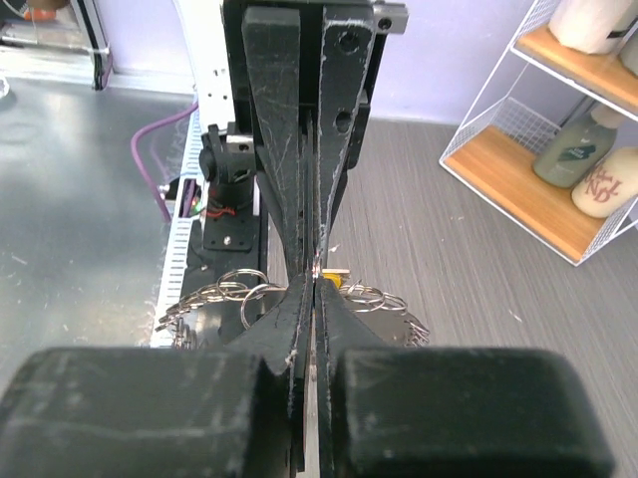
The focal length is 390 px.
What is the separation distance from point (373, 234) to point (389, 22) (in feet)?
1.533

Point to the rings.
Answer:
(227, 289)

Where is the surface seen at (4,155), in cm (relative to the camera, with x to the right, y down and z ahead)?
(-48.2, -12.7, 58.9)

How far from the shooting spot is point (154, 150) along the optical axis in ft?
2.108

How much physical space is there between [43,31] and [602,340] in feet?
3.705

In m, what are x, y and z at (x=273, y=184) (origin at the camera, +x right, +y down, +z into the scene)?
(-0.022, -0.026, 0.186)

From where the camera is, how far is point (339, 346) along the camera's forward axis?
0.082 meters

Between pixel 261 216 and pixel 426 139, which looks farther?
pixel 426 139

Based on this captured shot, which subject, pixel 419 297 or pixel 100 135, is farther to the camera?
pixel 100 135

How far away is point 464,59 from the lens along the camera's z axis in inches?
30.04

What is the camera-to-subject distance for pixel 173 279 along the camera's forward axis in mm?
522

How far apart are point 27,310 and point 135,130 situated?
0.335m

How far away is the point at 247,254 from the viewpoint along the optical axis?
560 mm

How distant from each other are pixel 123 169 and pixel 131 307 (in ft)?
0.788

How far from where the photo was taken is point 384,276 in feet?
1.914

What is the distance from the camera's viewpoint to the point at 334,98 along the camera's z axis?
16.9cm

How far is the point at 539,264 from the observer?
2.123 ft

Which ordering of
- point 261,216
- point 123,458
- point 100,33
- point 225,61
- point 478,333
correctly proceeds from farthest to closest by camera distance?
point 100,33 → point 261,216 → point 478,333 → point 225,61 → point 123,458
